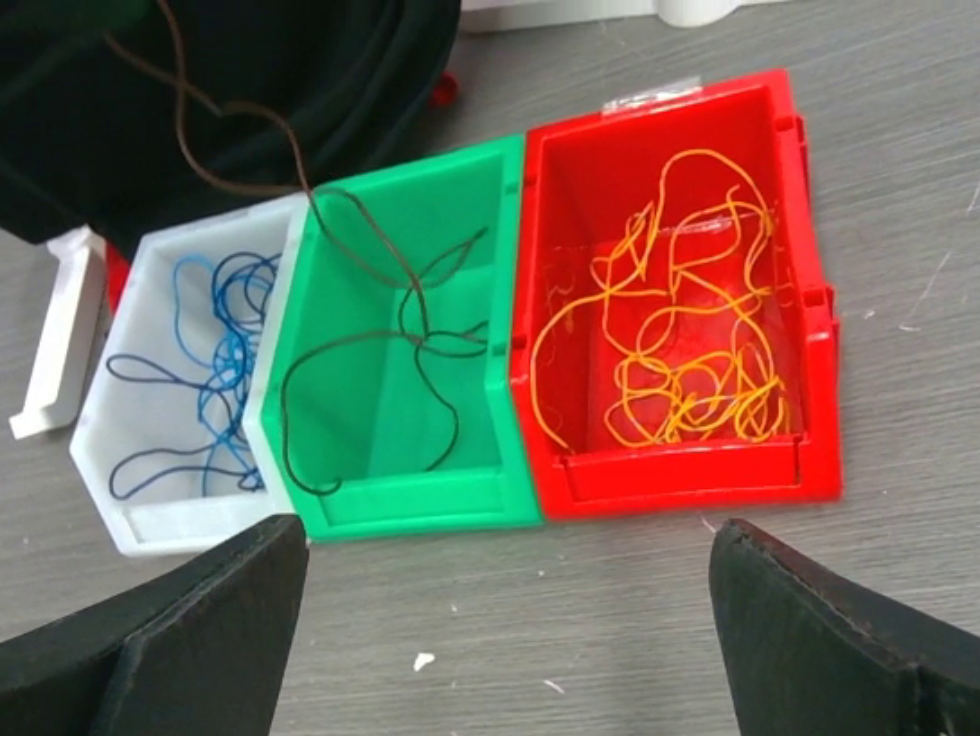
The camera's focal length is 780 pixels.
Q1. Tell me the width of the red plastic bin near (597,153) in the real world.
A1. 12.1 centimeters.

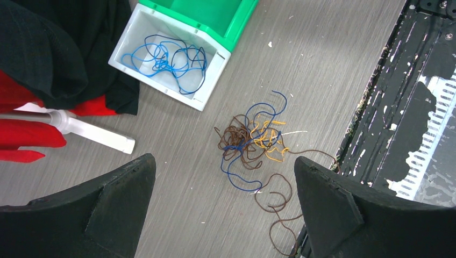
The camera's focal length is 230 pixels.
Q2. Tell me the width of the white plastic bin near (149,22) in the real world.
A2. 11.9 centimeters.

